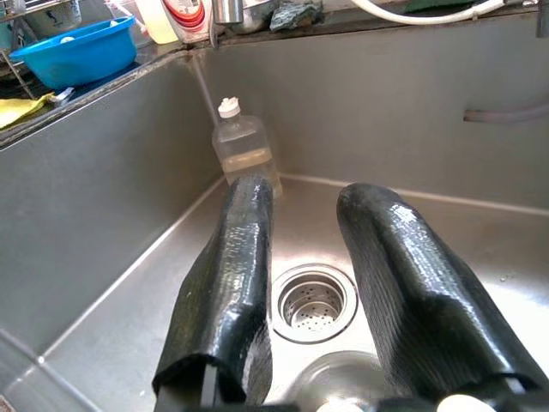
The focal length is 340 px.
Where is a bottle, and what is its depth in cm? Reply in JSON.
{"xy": [238, 139], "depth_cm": 46.8}
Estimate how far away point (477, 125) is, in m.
0.36
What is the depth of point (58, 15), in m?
0.55
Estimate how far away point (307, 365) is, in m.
0.34
